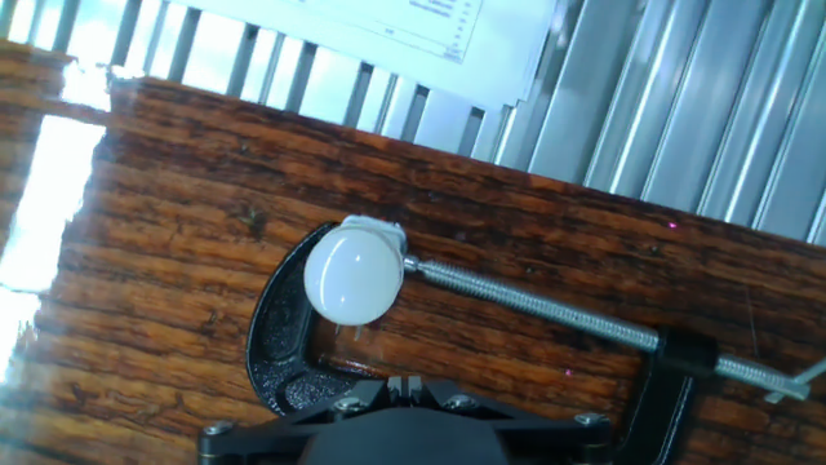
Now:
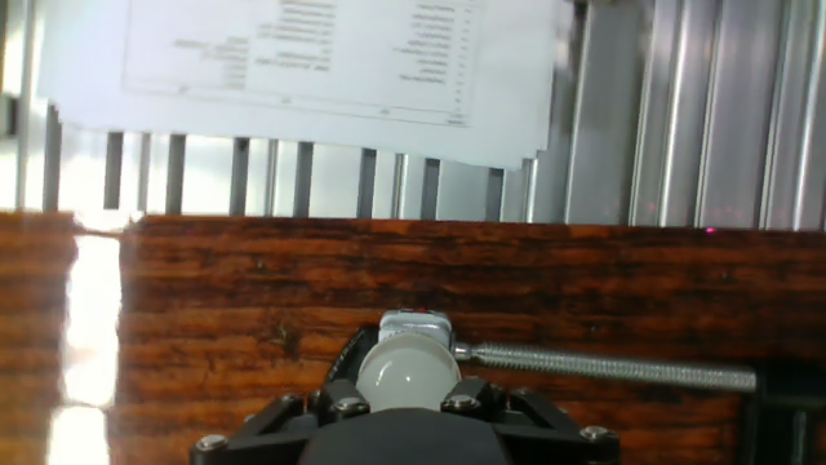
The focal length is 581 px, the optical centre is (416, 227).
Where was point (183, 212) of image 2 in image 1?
[184, 82]
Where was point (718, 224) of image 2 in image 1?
[660, 201]
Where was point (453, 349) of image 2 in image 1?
[402, 257]
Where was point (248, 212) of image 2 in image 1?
[243, 96]
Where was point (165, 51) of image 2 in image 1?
out of view
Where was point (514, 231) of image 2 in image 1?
[480, 169]
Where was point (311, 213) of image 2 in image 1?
[301, 111]
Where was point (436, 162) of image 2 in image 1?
[426, 90]
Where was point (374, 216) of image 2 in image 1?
[359, 127]
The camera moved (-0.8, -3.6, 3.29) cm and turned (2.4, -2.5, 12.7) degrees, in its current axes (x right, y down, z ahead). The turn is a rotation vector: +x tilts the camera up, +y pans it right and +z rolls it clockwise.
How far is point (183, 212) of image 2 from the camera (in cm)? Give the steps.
In image 1: (184, 82)
Lens distortion: small
Corrected for the turn = (184, 82) rotated by (-2.4, 2.5, -12.7) degrees = (192, 160)
Disparity in y = 160 − 212 = -52 px
Pixels from centre = 160 − 227 = -67 px
Depth = (focal length × move down − pixels from centre × move ahead) ÷ disparity = (581 × (-3.6) − (-67) × 3.29) ÷ (-52) = (-2091.6 − (-220.43)) ÷ (-52) = -1871.17 ÷ (-52) = 36.0 cm
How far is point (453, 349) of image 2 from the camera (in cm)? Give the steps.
In image 1: (402, 257)
Lens distortion: small
Corrected for the turn = (402, 257) rotated by (-2.4, 2.5, -12.7) degrees = (437, 281)
Disparity in y = 281 − 349 = -68 px
Pixels from centre = 281 − 227 = 54 px
Depth = (focal length × move down − pixels from centre × move ahead) ÷ disparity = (581 × (-3.6) − 54 × 3.29) ÷ (-68) = (-2091.6 − 177.66) ÷ (-68) = -2269.26 ÷ (-68) = 33.4 cm
